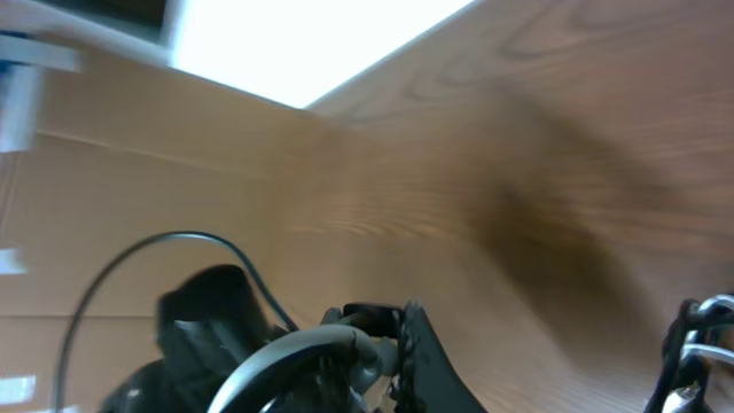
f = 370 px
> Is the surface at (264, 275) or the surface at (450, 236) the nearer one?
the surface at (450, 236)
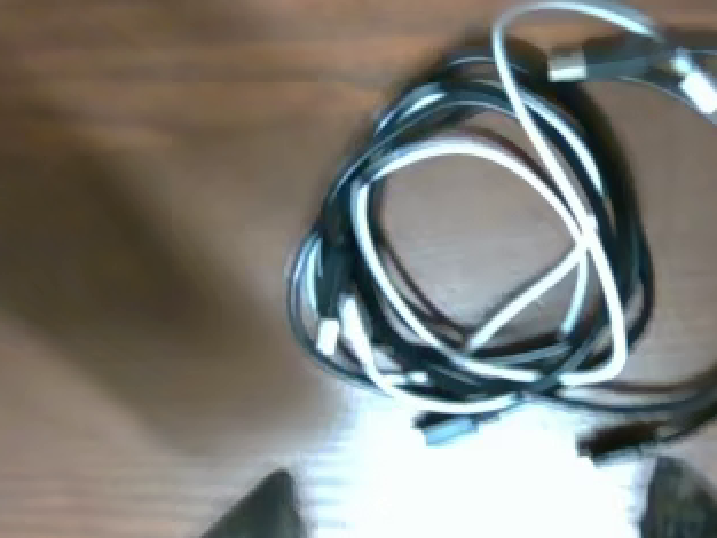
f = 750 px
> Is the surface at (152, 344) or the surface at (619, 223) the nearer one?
the surface at (619, 223)
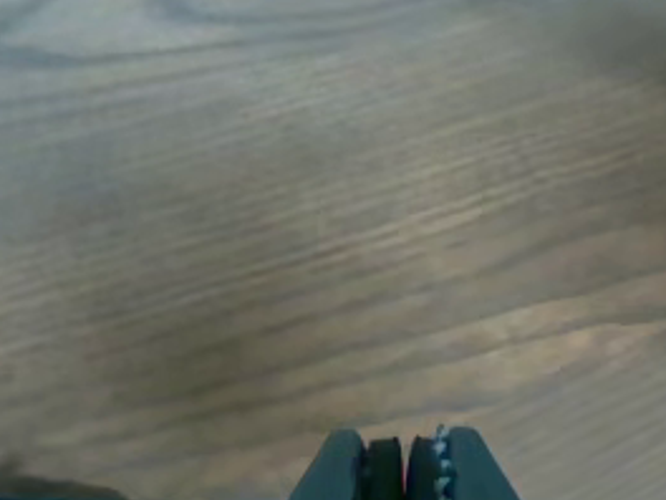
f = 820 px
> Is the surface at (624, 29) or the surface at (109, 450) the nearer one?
the surface at (109, 450)
